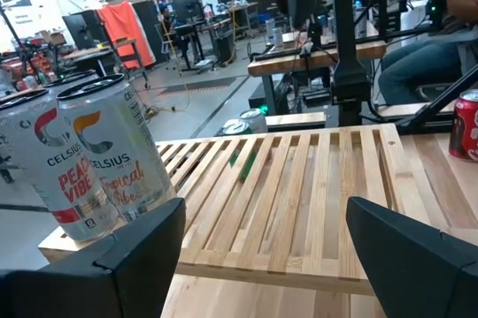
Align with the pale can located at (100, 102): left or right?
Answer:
left
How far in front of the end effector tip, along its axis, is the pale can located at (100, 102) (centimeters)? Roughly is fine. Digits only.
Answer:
12
